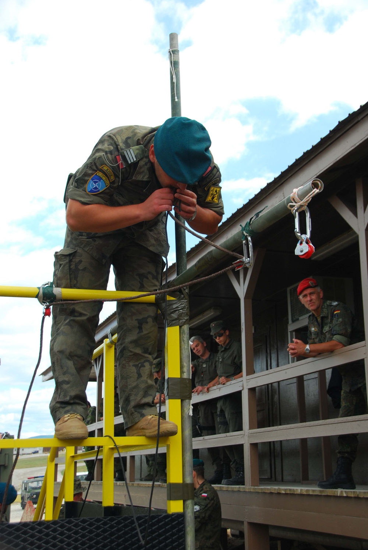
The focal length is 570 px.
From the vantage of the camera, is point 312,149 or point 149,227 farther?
point 312,149

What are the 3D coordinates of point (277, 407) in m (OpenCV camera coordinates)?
(1.34, 1.90, 8.18)

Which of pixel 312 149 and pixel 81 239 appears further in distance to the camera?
pixel 312 149

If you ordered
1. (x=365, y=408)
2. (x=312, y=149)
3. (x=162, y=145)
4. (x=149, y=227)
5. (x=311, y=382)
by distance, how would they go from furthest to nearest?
1. (x=311, y=382)
2. (x=365, y=408)
3. (x=312, y=149)
4. (x=149, y=227)
5. (x=162, y=145)

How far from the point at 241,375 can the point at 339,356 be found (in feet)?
7.45

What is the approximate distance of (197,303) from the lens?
8688 mm

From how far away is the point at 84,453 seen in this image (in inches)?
129

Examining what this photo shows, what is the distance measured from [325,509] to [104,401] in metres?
2.07

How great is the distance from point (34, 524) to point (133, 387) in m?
0.84

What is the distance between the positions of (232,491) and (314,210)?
9.40ft

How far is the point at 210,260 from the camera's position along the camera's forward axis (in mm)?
2666

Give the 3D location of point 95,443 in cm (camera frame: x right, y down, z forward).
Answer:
(-38, 72, 244)

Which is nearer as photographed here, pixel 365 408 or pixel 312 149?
pixel 312 149

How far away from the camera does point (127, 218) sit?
256 cm

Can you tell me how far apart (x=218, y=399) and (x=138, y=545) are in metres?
4.97

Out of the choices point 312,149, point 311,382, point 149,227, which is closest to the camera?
point 149,227

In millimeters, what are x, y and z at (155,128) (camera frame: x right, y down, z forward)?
(-144, -738, 2873)

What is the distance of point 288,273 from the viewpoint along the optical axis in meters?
7.23

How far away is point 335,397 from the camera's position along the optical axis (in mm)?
5789

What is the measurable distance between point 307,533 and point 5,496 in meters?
3.85

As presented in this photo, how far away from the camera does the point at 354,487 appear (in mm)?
4539

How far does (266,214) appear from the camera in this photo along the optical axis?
7.88 feet

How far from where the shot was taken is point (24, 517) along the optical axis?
8.73 meters
